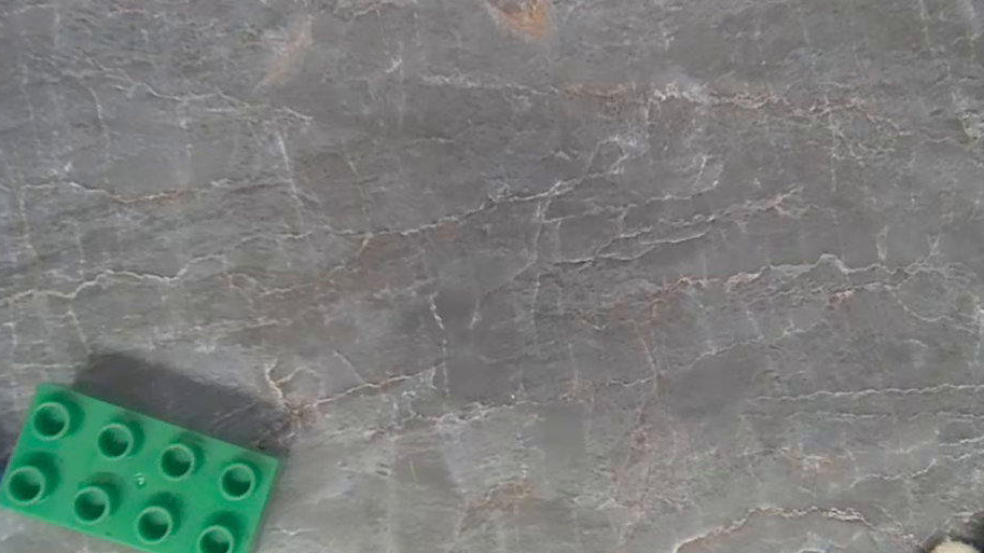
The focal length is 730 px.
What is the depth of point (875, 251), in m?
0.262
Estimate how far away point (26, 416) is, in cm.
20.5
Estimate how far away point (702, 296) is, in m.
0.247
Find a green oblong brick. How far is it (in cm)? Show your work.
Location: (138, 482)
Edge pixels: (18, 441), (262, 522)
Span in pixels = √((262 − 18)² + (522 − 441)²) = 257 px
Physical span ≈ 6.5 cm
Depth = focal length × physical span / span in pixels = 730 × 6.5 / 257 = 18.5 cm
